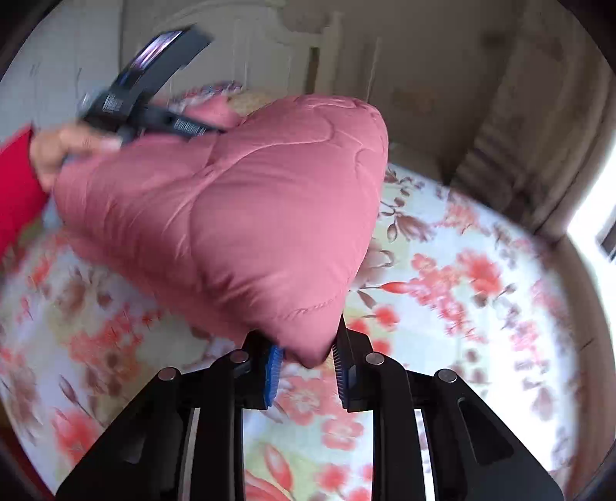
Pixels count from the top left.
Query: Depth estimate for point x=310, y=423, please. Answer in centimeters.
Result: 12cm
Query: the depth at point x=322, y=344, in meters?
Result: 0.10m
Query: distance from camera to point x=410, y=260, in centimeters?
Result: 21cm
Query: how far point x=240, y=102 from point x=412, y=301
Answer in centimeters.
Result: 104cm
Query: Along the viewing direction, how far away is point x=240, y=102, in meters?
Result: 0.85m
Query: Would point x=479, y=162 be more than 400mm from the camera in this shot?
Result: yes
